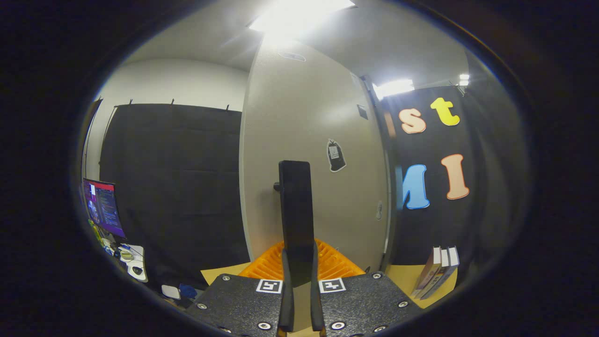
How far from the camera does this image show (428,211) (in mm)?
716

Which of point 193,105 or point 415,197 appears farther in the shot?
point 193,105

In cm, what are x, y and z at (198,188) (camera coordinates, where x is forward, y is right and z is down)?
(100.6, -82.9, 12.4)

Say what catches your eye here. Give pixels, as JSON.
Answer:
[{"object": "desk", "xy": [400, 276]}, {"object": "orange ribbed rack", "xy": [333, 265]}, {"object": "pale cabinet door", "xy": [318, 154]}]

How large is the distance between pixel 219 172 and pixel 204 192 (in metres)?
0.235

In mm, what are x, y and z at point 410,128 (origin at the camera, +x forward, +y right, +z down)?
(864, 770, -386)

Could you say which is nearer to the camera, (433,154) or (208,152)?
(433,154)

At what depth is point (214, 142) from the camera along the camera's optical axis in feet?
3.825

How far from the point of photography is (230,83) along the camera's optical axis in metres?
1.546

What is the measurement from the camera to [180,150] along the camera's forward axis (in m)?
0.945

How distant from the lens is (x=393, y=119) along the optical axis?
3.166ft

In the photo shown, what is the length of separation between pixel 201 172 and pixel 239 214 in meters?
0.511

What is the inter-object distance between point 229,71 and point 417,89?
2348mm

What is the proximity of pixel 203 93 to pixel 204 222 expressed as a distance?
1.605 meters

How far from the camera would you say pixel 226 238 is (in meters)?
1.064

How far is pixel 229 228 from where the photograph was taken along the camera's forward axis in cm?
110.2

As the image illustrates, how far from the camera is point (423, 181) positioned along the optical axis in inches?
30.54
